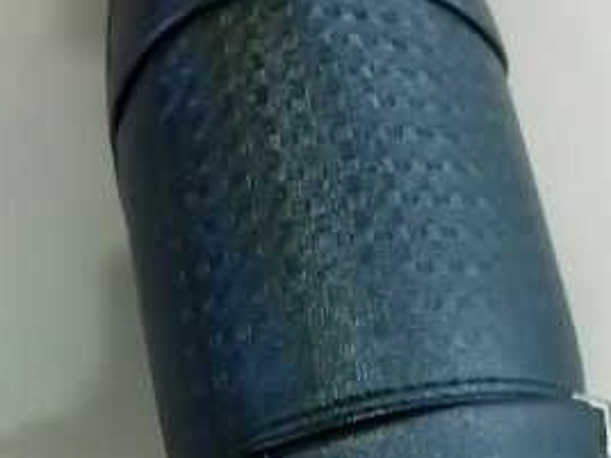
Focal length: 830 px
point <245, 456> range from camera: 118 millimeters
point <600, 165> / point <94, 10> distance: 131 millimeters
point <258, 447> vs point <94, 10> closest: point <258, 447>
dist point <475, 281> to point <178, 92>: 58 millimeters
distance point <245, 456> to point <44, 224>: 81 millimeters
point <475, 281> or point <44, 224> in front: point <475, 281>
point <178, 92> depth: 137 millimeters
